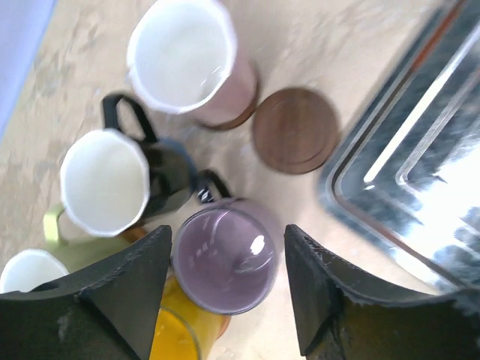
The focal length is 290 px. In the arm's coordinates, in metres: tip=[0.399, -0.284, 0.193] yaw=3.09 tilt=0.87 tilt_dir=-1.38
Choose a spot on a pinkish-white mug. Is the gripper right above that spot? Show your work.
Pinkish-white mug: pixel (187, 60)
Going straight down, the gripper lands at: (276, 206)
Gap right in the image ≈ -0.075 m
Gap up in the image ≈ 0.139 m
Image right, in the arm's axes = (cos(yaw), sin(yaw)) = (cos(3.09), sin(3.09)) = (-0.999, 0.052)
Image up, in the arm's axes = (-sin(yaw), cos(yaw)) = (-0.052, -0.999)
Move = gap right × image right + gap up × image up = -0.075 × (-0.999, 0.052) + 0.139 × (-0.052, -0.999) = (0.068, -0.143) m
Target = tip + move = (0.399, -0.284) + (0.068, -0.143) = (0.467, -0.427) m
Length of the move = √(0.068² + (-0.143)²) = 0.158 m
Lined up (within 0.02 m)? 0.158 ≥ 0.02, so no
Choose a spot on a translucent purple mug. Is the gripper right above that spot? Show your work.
Translucent purple mug: pixel (225, 259)
Going straight down, the gripper lands at: (276, 206)
Gap right in the image ≈ -0.050 m
Gap up in the image ≈ -0.054 m
Image right, in the arm's axes = (cos(yaw), sin(yaw)) = (cos(3.09), sin(3.09)) = (-0.999, 0.052)
Image up, in the arm's axes = (-sin(yaw), cos(yaw)) = (-0.052, -0.999)
Move = gap right × image right + gap up × image up = -0.050 × (-0.999, 0.052) + (-0.054) × (-0.052, -0.999) = (0.053, 0.051) m
Target = tip + move = (0.399, -0.284) + (0.053, 0.051) = (0.452, -0.233) m
Length of the move = √(0.053² + 0.051²) = 0.074 m
Lined up (within 0.02 m)? 0.074 ≥ 0.02, so no
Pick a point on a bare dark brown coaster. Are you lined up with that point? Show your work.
Bare dark brown coaster: pixel (295, 130)
Going straight down, the gripper lands at: (276, 206)
Gap right in the image ≈ 0.020 m
Gap up in the image ≈ 0.080 m
Image right, in the arm's axes = (cos(yaw), sin(yaw)) = (cos(3.09), sin(3.09)) = (-0.999, 0.052)
Image up, in the arm's axes = (-sin(yaw), cos(yaw)) = (-0.052, -0.999)
Move = gap right × image right + gap up × image up = 0.020 × (-0.999, 0.052) + 0.080 × (-0.052, -0.999) = (-0.024, -0.079) m
Target = tip + move = (0.399, -0.284) + (-0.024, -0.079) = (0.375, -0.363) m
Length of the move = √((-0.024)² + (-0.079)²) = 0.083 m
Lined up (within 0.02 m)? 0.083 ≥ 0.02, so no
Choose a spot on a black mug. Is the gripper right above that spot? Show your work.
Black mug: pixel (113, 180)
Going straight down, the gripper lands at: (276, 206)
Gap right in the image ≈ -0.134 m
Gap up in the image ≈ 0.027 m
Image right, in the arm's axes = (cos(yaw), sin(yaw)) = (cos(3.09), sin(3.09)) = (-0.999, 0.052)
Image up, in the arm's axes = (-sin(yaw), cos(yaw)) = (-0.052, -0.999)
Move = gap right × image right + gap up × image up = -0.134 × (-0.999, 0.052) + 0.027 × (-0.052, -0.999) = (0.132, -0.034) m
Target = tip + move = (0.399, -0.284) + (0.132, -0.034) = (0.531, -0.318) m
Length of the move = √(0.132² + (-0.034)²) = 0.136 m
Lined up (within 0.02 m)? 0.136 ≥ 0.02, so no
